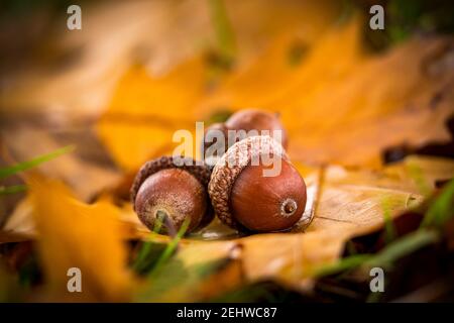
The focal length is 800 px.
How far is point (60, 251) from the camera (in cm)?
13.1
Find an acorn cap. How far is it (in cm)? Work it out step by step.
Pixel: (234, 171)
Edges: (214, 210), (264, 135)
Span in the image = sqrt((264 - 214)^2 + (210 - 135)^2) = 90 px
Actual span ≈ 1.8 cm
Depth = focal length * actual span / span in the image = 800 * 1.8 / 90 = 16.0 cm
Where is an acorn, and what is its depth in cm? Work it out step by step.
Pixel: (256, 188)
Edges: (223, 155), (295, 223)
Span in the image = sqrt((295 - 223)^2 + (223 - 155)^2) = 99 px
Actual span ≈ 2.0 cm
Depth = focal length * actual span / span in the image = 800 * 2.0 / 99 = 16.2 cm
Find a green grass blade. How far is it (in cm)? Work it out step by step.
Pixel: (171, 247)
Edges: (151, 275), (189, 220)
Span in the image = sqrt((189 - 151)^2 + (275 - 220)^2) = 67 px
Actual span ≈ 1.2 cm
Depth = focal length * actual span / span in the image = 800 * 1.2 / 67 = 14.3 cm
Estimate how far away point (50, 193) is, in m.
0.129
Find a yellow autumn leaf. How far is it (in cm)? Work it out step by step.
Pixel: (79, 244)
Edges: (35, 176), (113, 300)
Span in the image = sqrt((113 - 35)^2 + (300 - 176)^2) = 146 px
Actual span ≈ 2.4 cm
Depth = focal length * actual span / span in the image = 800 * 2.4 / 146 = 13.2 cm
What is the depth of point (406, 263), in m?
0.133
